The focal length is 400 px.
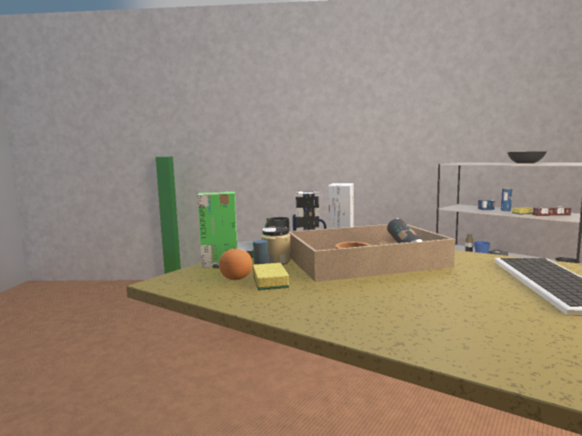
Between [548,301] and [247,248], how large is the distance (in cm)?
79.3

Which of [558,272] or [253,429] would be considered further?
[253,429]

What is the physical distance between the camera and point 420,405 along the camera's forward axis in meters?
1.900

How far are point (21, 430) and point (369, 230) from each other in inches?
70.83

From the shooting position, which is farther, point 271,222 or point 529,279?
point 271,222

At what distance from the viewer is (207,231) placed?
1.085 m

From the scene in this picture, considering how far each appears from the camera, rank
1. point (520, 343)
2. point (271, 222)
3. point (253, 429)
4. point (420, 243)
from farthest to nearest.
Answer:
point (253, 429)
point (271, 222)
point (420, 243)
point (520, 343)

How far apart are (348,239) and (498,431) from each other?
120.1 centimetres

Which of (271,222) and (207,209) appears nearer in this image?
(207,209)

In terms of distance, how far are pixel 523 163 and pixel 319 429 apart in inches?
66.38

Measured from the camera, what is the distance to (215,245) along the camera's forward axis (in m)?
1.093

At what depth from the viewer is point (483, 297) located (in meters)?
0.829

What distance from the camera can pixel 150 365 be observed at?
232.8 centimetres

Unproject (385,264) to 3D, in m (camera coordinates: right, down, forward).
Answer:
(0.233, 0.116, 0.996)

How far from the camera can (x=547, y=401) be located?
1.586 ft

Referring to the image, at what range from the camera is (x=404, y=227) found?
110.6cm

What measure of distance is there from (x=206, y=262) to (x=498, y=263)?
0.773m

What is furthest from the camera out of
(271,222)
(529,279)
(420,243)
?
(271,222)

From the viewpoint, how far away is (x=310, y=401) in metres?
1.949

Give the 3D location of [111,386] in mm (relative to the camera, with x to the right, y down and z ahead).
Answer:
(-949, 892, 2124)

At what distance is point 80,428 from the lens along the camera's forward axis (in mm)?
1800

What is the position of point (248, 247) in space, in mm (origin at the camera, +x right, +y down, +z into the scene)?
(-132, 92, 1252)

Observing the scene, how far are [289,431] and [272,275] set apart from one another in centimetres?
115.1
